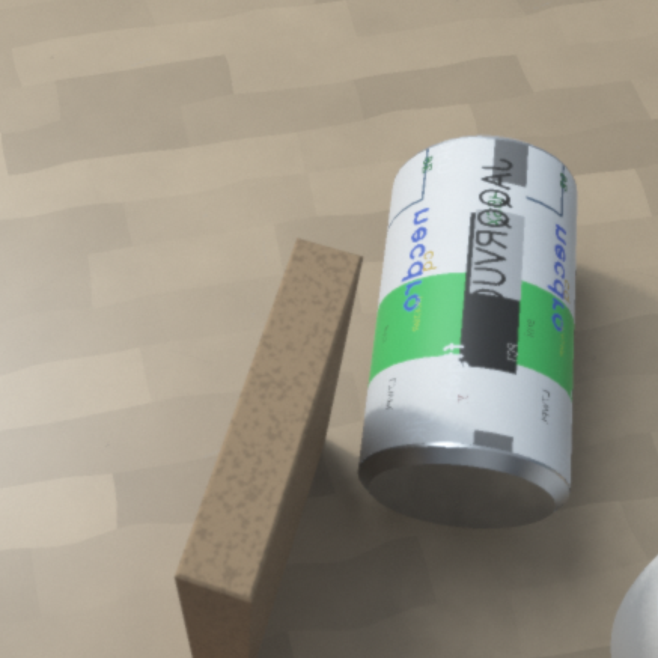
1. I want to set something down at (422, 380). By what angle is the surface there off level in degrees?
35°
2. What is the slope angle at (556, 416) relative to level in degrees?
45°
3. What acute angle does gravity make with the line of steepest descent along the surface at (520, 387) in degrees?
72°
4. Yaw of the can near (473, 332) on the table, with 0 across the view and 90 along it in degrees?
83°
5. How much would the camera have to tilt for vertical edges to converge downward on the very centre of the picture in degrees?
28°
